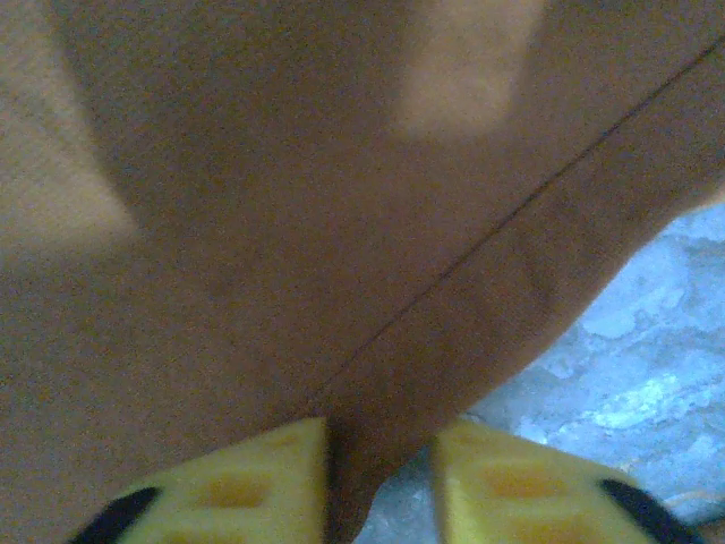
Find the depth of the surface at [156, 156].
1. 8.9 cm
2. 14.4 cm
1. 8.9 cm
Camera distance of the surface at [287, 183]?
1. 0.9 cm
2. 8.9 cm
3. 4.2 cm
4. 2.0 cm
2. 8.9 cm
Measure how far the surface at [197, 163] and the surface at [356, 394] are from each other.
1. 5.6 cm
2. 2.7 cm
1. 5.6 cm
Give the depth of the surface at [197, 163] relative to the camera.
1. 35.3 cm
2. 22.3 cm
3. 8.9 cm
4. 14.1 cm
3. 8.9 cm
Distance of the surface at [668, 228] from the lens?
1. 8.7 cm
2. 4.5 cm
3. 16.7 cm
1. 8.7 cm
depth from camera for the surface at [155, 422]
1. 9.9 cm
2. 18.3 cm
1. 9.9 cm
